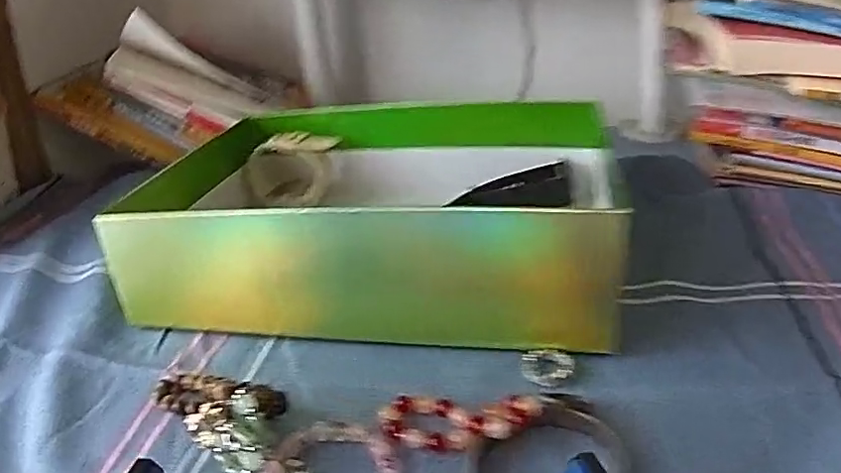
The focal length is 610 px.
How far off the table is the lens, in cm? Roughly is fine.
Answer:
17
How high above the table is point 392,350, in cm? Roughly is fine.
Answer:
0
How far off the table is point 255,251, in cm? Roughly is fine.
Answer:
5
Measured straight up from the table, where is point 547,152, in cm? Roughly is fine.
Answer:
3
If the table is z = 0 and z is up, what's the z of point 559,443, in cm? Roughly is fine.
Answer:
0
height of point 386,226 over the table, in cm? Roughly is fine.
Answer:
6
